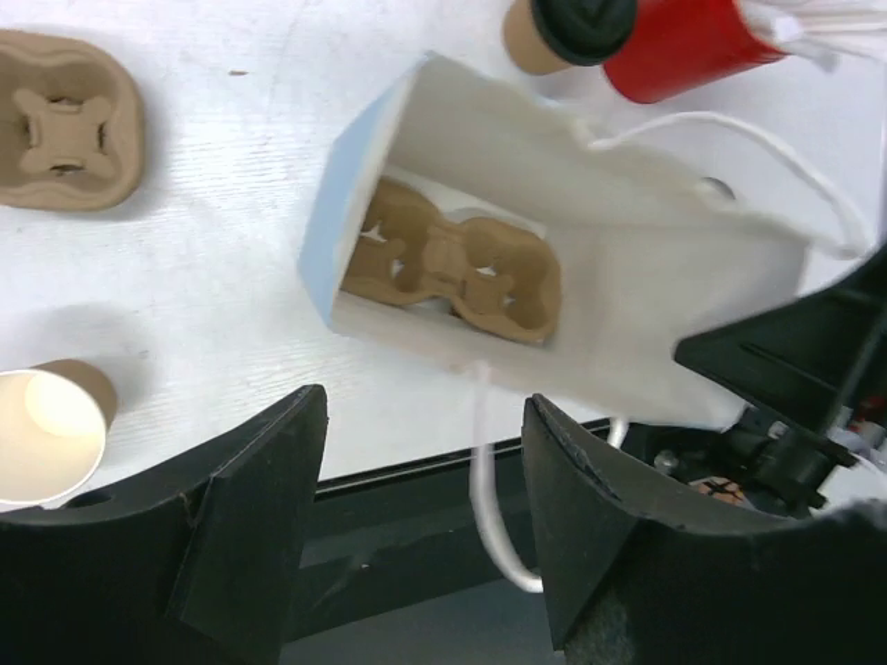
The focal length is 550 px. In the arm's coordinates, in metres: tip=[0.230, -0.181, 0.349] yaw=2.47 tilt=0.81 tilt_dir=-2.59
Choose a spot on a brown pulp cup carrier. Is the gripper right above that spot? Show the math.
Brown pulp cup carrier: pixel (72, 117)
Going straight down, the gripper lands at: (308, 306)
Gap right in the image: about -0.160 m
Gap up in the image: about 0.136 m
Image right, in the arm's axes = (cos(yaw), sin(yaw)) = (cos(2.47), sin(2.47)) = (-0.783, 0.622)
Image up, in the arm's axes = (-sin(yaw), cos(yaw)) = (-0.622, -0.783)
Move = gap right * image right + gap up * image up = -0.160 * (-0.783, 0.622) + 0.136 * (-0.622, -0.783) = (0.041, -0.206) m
Goal = tip + move = (0.230, -0.181) + (0.041, -0.206) = (0.271, -0.387) m
Distance to move = sqrt(0.041^2 + (-0.206)^2) = 0.210 m
Lined up (within 0.02 m)? 0.210 >= 0.02, so no
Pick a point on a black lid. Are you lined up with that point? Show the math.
Black lid: pixel (584, 31)
Going straight down, the gripper lands at: (308, 306)
Gap right in the image: about 0.185 m
Gap up in the image: about 0.202 m
Image right, in the arm's axes = (cos(yaw), sin(yaw)) = (cos(2.47), sin(2.47)) = (-0.783, 0.622)
Image up, in the arm's axes = (-sin(yaw), cos(yaw)) = (-0.622, -0.783)
Move = gap right * image right + gap up * image up = 0.185 * (-0.783, 0.622) + 0.202 * (-0.622, -0.783) = (-0.270, -0.043) m
Goal = tip + move = (0.230, -0.181) + (-0.270, -0.043) = (-0.040, -0.224) m
Distance to move = sqrt((-0.270)^2 + (-0.043)^2) = 0.273 m
Lined up (within 0.02 m)? 0.273 >= 0.02, so no
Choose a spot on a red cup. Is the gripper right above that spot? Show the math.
Red cup: pixel (685, 45)
Going straight down, the gripper lands at: (308, 306)
Gap right in the image: about 0.280 m
Gap up in the image: about 0.209 m
Image right, in the arm's axes = (cos(yaw), sin(yaw)) = (cos(2.47), sin(2.47)) = (-0.783, 0.622)
Image up, in the arm's axes = (-sin(yaw), cos(yaw)) = (-0.622, -0.783)
Move = gap right * image right + gap up * image up = 0.280 * (-0.783, 0.622) + 0.209 * (-0.622, -0.783) = (-0.349, 0.011) m
Goal = tip + move = (0.230, -0.181) + (-0.349, 0.011) = (-0.119, -0.170) m
Distance to move = sqrt((-0.349)^2 + 0.011^2) = 0.349 m
Lined up (within 0.02 m)? 0.349 >= 0.02, so no
